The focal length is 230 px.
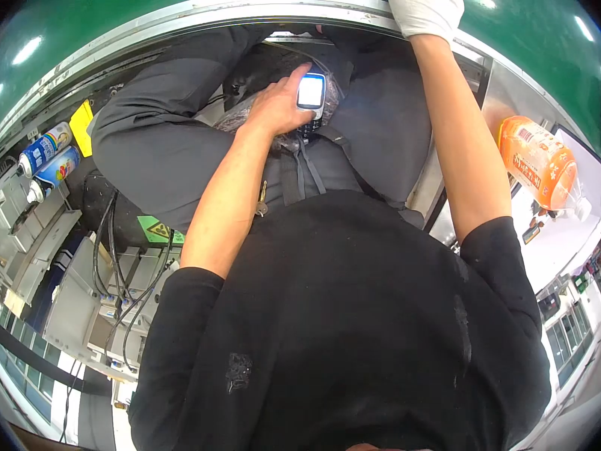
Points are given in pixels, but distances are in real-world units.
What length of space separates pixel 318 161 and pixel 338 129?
0.200 feet

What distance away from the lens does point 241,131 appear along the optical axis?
12.28 inches

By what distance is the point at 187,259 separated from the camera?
0.834ft

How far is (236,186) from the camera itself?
0.288 meters

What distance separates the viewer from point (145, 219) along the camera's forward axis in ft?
1.686

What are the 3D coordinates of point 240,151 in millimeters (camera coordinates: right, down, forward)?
(-83, -101, 298)

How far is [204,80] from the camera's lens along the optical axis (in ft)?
0.936

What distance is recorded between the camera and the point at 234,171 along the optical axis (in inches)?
11.45

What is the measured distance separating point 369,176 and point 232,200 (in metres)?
0.193

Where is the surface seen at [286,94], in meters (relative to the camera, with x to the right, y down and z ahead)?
(-0.022, -0.204, 0.318)

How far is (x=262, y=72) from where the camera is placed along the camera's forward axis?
0.820m

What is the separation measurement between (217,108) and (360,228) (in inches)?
27.43

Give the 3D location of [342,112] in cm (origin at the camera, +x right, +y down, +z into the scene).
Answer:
(6.9, -18.5, 34.4)

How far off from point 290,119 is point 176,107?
178 millimetres

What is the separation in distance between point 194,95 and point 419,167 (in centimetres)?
39.2

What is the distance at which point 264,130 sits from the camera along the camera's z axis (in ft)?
1.011

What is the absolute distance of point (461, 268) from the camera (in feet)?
0.600
